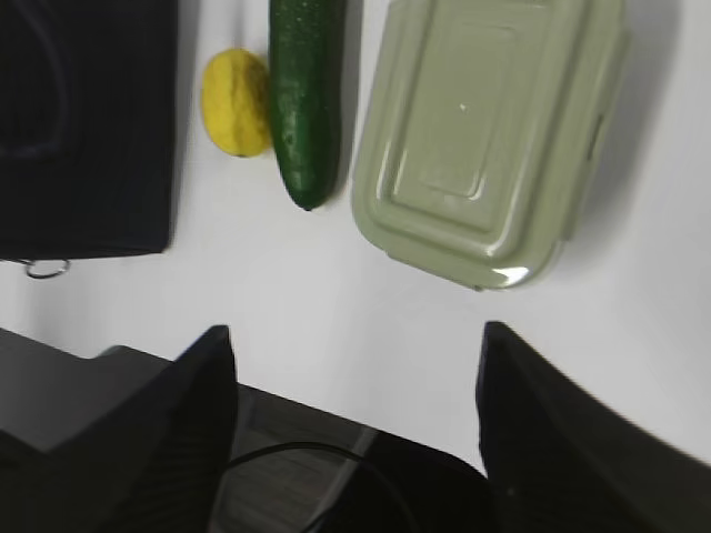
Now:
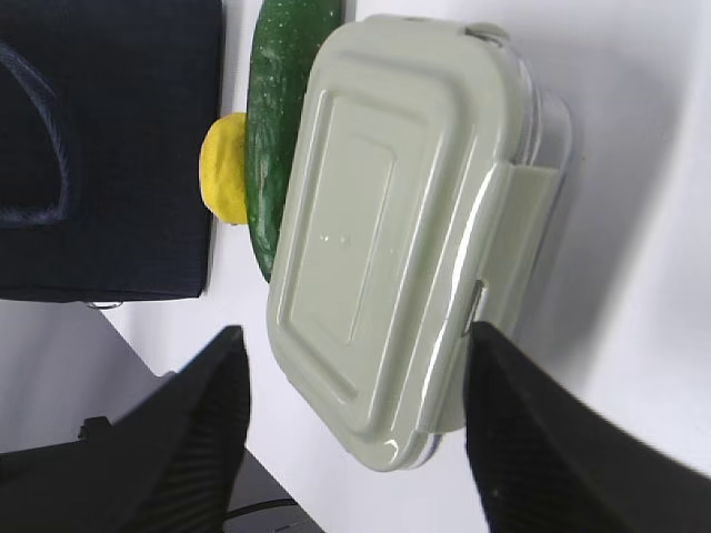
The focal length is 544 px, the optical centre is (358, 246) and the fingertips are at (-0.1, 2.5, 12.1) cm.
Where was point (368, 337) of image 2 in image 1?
[498, 182]
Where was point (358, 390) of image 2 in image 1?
[491, 226]
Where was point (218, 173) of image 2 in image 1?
[234, 101]
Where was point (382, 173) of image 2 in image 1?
[502, 49]
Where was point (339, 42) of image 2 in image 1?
out of view
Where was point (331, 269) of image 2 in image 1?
[452, 134]
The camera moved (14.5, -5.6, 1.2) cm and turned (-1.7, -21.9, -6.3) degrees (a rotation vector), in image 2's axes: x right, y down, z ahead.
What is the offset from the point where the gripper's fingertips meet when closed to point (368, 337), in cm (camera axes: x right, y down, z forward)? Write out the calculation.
In image 1: (498, 182)
Lens distortion: small
Corrected for the turn = (498, 182) rotated by (1.7, 21.9, 6.3) degrees = (768, 183)
Shift in x = 768 - 368 = 400 px
Pixels from centre = 768 - 358 = 410 px
Depth = (focal length * move right - pixels from centre * move ahead) / shift = (544 * 14.5 - 410 * 1.2) / 400 = (7888 - 492) / 400 = 7396 / 400 = 18.5 cm
Right of the camera = (x - centre x) * depth / focal length = (368 - 358) * 18.5 / 544 = 0.3 cm
Down from the camera = (y - centre y) * depth / focal length = (337 - 246) * 18.5 / 544 = 3.1 cm
Offset = (right, down, depth) - fingertips = (0.3, 3.1, 18.5) - (-0.1, 2.5, 12.1) = (0.4, 0.6, 6.4) cm
Would closing now pinch that exact spot? no
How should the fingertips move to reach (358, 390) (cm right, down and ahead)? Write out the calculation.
In image 1: (491, 226)
Lens distortion: small
Corrected for the turn = (491, 226) rotated by (1.7, 21.9, 6.3) degrees = (751, 235)
Shift in x = 751 - 358 = 393 px
Pixels from centre = 751 - 358 = 393 px
Depth = (focal length * move right - pixels from centre * move ahead) / shift = (544 * 14.5 - 393 * 1.2) / 393 = (7888 - 471.6) / 393 = 7416.4 / 393 = 18.9 cm
Right of the camera = (x - centre x) * depth / focal length = (358 - 358) * 18.9 / 544 = 0.0 cm
Down from the camera = (y - centre y) * depth / focal length = (390 - 246) * 18.9 / 544 = 5.0 cm
Offset = (right, down, depth) - fingertips = (0.0, 5.0, 18.9) - (-0.1, 2.5, 12.1) = (0.1, 2.5, 6.8) cm
Would closing now pinch that exact spot? no
